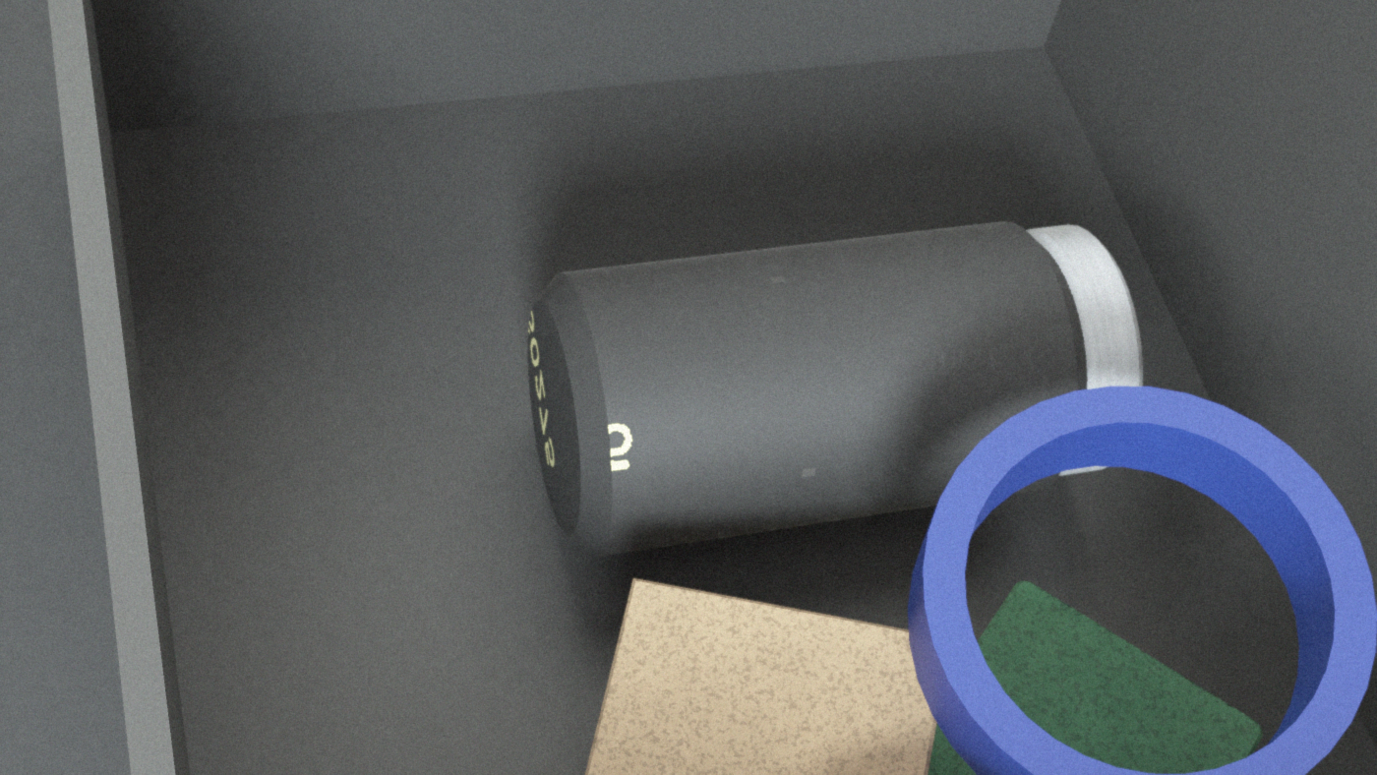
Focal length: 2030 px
Determine the additional camera distance of the surface at (224, 132) over the surface at (1135, 436). Tell me briefly.
Answer: by 5.6 inches
is the camera less than 30 inches away from the jar at (808, 376)
Answer: Yes.
When you look at this picture and think about how far things are from the camera, which would you say is nearer, the surface at (1230, 358) or the surface at (1018, 675)? Tell me briefly.
Answer: The surface at (1018, 675) sits closer.
Estimate how far from the lens the surface at (779, 595) is. Tell me briefly.
Answer: 20.3 inches from the camera.
Could you estimate how far the surface at (1223, 73) is from the camera? Tell me briefly.
Answer: Estimated at 21.4 inches.
